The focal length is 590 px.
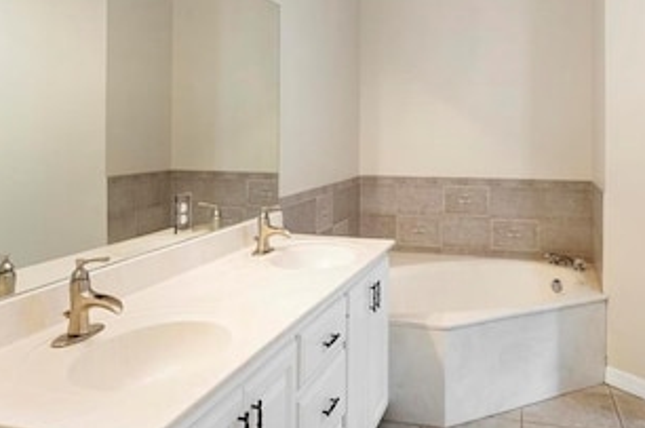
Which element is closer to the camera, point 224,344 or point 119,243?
point 224,344

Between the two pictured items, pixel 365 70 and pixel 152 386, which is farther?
pixel 365 70

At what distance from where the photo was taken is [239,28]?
7.55 feet

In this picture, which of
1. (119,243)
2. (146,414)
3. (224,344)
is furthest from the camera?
(119,243)

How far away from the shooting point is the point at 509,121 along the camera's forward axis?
3708 millimetres

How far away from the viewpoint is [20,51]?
1.43 meters

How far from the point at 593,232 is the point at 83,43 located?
3.11 m

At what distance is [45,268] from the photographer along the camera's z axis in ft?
5.04

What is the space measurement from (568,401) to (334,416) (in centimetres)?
160

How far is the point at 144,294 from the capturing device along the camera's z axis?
182 centimetres

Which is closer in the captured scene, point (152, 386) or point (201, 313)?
point (152, 386)

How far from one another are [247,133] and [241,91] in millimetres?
180

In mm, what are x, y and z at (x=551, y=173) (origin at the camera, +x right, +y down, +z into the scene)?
(1473, -271, 3693)

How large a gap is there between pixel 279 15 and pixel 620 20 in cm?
176

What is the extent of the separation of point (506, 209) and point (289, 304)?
8.19 feet

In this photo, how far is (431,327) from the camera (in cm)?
277

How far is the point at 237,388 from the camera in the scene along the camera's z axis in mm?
1307

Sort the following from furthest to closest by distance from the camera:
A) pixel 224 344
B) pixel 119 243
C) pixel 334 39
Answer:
pixel 334 39 > pixel 119 243 > pixel 224 344

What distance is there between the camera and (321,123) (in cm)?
324

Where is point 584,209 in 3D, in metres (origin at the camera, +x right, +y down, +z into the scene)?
(1.67, -0.04, 3.67)

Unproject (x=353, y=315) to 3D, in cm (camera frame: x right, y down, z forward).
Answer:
(11, 34, 210)

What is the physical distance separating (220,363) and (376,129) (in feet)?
9.57

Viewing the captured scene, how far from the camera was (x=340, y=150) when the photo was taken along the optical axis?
3588 millimetres
